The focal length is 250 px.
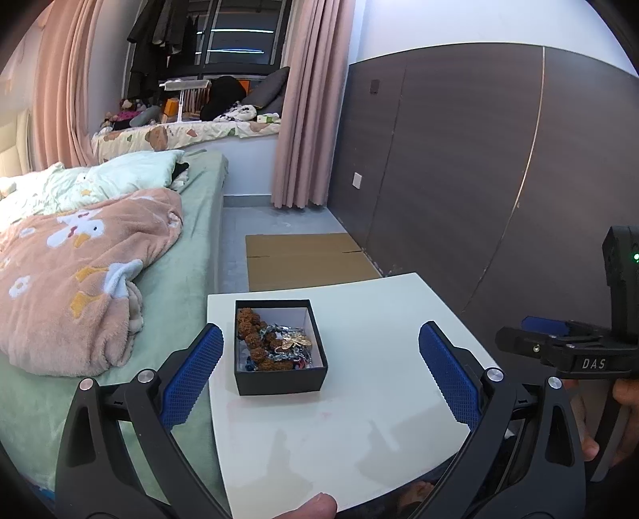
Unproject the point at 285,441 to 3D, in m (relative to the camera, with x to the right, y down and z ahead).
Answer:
(-0.038, 0.206, 0.215)

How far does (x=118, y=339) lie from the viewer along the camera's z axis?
239 millimetres

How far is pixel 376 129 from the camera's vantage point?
4.037 feet

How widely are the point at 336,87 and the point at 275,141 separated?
1.919 ft

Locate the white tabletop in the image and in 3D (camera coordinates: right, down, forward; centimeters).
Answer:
(359, 419), at (4.9, 19.9, 25.0)

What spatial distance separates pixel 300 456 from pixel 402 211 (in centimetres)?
107.0

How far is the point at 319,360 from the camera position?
27.9 cm

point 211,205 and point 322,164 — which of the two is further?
point 322,164

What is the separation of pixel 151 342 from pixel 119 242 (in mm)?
233

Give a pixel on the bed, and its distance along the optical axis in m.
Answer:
(187,275), 0.431 m

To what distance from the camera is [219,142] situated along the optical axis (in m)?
1.472

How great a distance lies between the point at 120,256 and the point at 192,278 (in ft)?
0.508

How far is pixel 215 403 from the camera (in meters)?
0.236

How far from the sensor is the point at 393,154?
1122mm

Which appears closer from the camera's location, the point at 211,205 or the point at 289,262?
the point at 211,205

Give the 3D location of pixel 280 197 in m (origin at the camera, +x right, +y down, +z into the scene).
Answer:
(-0.275, -0.419, 1.691)

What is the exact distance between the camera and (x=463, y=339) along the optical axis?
371 mm

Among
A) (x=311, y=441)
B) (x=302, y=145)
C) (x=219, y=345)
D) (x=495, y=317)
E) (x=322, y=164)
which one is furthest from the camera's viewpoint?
(x=322, y=164)

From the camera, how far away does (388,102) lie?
109.0cm
